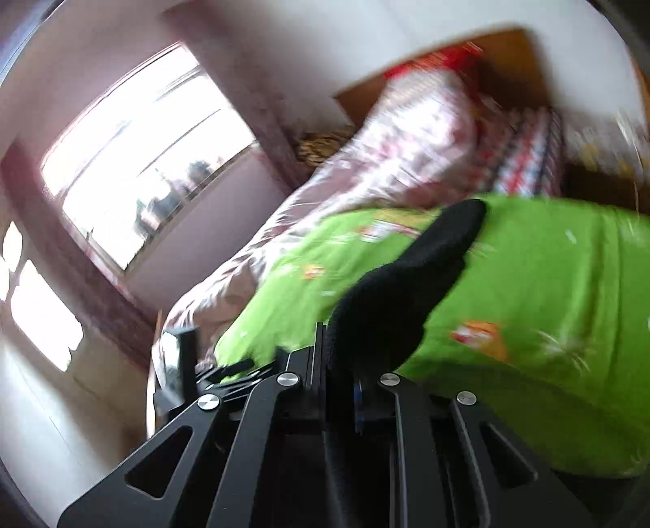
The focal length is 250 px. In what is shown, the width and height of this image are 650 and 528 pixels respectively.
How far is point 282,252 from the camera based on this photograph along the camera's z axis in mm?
726

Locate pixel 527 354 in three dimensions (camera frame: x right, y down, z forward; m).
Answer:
(0.174, 0.073, 0.156)

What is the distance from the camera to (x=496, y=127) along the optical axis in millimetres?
776

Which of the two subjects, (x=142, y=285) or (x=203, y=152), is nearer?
(x=142, y=285)

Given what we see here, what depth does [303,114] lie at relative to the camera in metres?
1.98

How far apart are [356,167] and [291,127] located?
1.18m

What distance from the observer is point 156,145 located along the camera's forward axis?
160.8 cm

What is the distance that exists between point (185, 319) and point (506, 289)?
89.1 centimetres

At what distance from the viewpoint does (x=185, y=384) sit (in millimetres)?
224

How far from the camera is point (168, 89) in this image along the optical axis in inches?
58.17

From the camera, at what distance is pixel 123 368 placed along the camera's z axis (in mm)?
1329

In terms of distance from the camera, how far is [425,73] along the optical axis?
0.80 meters

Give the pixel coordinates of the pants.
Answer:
(410, 284)

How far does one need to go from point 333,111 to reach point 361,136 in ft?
2.62

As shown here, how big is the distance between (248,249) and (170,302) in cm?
122.9

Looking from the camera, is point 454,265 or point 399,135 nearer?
point 454,265

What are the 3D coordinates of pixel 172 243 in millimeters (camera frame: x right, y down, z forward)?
(-1179, -208, 1688)

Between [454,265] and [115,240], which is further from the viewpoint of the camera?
[115,240]
